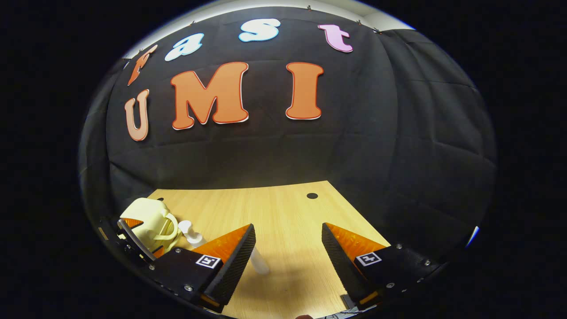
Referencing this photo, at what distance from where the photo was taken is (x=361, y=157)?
0.696 m

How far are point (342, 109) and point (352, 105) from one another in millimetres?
69

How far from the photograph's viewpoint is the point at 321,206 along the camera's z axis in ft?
1.802

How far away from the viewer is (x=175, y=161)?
0.566 m

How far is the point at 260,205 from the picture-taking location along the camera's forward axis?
1.899ft

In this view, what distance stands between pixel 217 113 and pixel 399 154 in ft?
2.703

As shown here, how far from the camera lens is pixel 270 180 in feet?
2.351

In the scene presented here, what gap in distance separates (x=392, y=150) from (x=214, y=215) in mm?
855

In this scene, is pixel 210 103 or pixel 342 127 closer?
pixel 210 103

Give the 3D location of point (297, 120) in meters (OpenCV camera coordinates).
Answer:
(0.056, -0.209, 0.584)

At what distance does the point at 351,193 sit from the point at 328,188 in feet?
0.747

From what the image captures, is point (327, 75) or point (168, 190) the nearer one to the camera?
point (327, 75)

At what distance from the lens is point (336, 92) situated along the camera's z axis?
54.8 centimetres

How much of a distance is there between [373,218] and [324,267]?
0.584 m

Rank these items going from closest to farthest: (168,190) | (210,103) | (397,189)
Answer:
(210,103)
(397,189)
(168,190)

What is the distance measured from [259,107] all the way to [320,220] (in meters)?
0.543

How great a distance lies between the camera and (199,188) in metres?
0.671

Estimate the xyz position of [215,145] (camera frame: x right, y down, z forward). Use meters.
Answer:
(-0.300, -0.093, 0.572)

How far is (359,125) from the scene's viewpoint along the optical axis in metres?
0.644

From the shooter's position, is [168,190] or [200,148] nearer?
[200,148]

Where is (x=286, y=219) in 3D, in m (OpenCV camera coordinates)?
(0.010, 0.232, 0.482)

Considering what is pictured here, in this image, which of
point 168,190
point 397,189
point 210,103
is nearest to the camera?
point 210,103

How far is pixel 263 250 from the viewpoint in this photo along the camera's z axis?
1.117 ft
